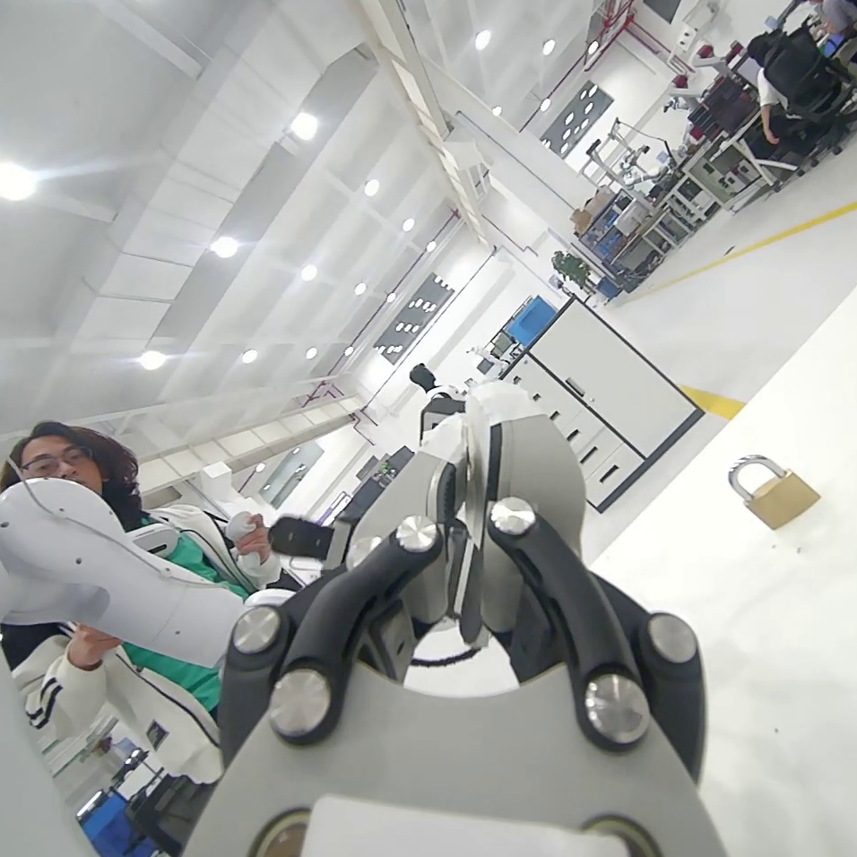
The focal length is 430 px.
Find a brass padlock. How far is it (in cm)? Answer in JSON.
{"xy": [783, 497], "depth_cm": 33.1}
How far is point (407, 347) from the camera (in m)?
6.429
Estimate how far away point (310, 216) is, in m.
4.402
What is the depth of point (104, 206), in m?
2.769
